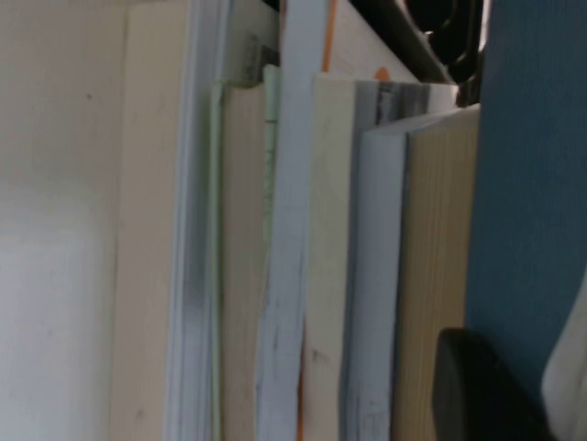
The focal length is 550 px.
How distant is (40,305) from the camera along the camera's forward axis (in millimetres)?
177

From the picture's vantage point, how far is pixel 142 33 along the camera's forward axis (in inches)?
7.56

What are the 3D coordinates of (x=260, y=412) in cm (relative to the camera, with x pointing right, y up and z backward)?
(-1.1, -6.2, -18.1)

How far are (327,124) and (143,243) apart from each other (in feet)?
0.274

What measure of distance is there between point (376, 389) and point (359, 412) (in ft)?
0.035

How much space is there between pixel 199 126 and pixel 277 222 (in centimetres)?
3.9

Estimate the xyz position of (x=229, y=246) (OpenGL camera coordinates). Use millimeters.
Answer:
(-22, -8, -182)

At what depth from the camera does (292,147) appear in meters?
0.164

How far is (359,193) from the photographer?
16.1 cm

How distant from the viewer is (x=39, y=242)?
0.574ft

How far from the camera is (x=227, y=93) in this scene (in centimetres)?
17.1

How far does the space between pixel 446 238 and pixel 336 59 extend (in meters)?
0.062

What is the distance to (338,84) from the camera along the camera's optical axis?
150mm

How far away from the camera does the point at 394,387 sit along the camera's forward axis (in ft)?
0.561

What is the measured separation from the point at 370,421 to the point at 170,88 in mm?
126

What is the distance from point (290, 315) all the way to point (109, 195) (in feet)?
0.267

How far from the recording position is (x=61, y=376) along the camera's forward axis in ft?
0.614

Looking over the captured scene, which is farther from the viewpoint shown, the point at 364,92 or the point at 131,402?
the point at 131,402

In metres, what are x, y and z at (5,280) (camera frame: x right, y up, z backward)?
(-0.086, -0.017, -0.165)
